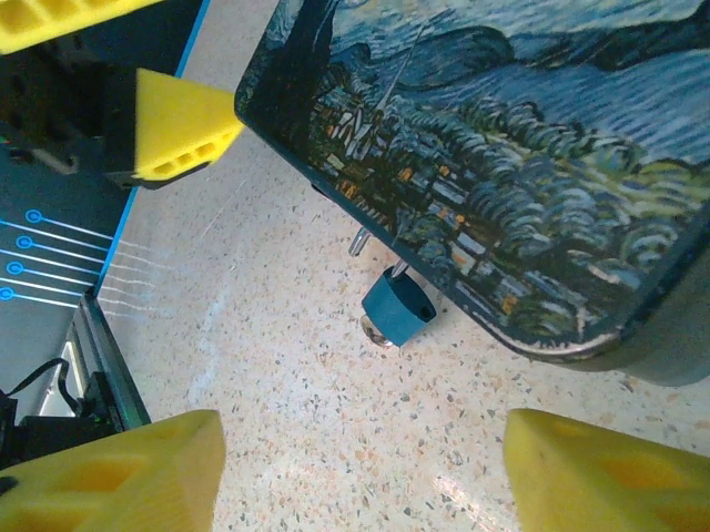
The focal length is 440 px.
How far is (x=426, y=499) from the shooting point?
152mm

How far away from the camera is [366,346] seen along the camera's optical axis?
192 millimetres

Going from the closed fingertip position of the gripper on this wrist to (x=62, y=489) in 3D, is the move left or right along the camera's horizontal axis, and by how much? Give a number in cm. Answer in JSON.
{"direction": "left", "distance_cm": 4.5}

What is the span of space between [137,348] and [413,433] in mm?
333

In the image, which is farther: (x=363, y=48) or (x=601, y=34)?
(x=363, y=48)

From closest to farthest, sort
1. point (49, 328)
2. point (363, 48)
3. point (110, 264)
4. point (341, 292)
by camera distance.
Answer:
1. point (363, 48)
2. point (341, 292)
3. point (110, 264)
4. point (49, 328)

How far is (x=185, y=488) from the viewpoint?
0.08 meters

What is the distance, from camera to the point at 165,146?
21.3 centimetres

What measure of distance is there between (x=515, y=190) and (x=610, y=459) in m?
0.05

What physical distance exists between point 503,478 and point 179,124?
209 millimetres

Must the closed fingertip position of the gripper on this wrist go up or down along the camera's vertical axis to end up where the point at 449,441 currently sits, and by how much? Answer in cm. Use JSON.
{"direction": "down", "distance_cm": 2.5}

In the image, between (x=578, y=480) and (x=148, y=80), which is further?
(x=148, y=80)

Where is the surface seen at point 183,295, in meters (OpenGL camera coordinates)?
(-0.143, -0.021, -0.358)

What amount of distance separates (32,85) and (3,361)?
1.910ft

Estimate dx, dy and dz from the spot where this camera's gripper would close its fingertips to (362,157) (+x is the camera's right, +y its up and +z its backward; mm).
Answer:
(0, 62, -12)

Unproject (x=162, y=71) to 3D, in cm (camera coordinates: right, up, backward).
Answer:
(-27.8, 28.6, -61.7)

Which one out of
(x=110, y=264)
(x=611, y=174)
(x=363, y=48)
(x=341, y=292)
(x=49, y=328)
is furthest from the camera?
(x=49, y=328)

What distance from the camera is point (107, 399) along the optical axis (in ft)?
1.35

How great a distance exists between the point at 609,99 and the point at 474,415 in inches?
4.40

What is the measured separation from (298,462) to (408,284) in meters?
0.10

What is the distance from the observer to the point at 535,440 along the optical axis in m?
0.08

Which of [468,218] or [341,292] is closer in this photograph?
[468,218]

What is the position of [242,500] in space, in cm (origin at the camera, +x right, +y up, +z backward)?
(-6.0, -12.2, -22.8)

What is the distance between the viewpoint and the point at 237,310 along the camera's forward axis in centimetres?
28.5

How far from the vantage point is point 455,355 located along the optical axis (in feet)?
0.52

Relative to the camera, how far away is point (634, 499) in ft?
0.19

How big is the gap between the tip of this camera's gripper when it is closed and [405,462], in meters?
0.08
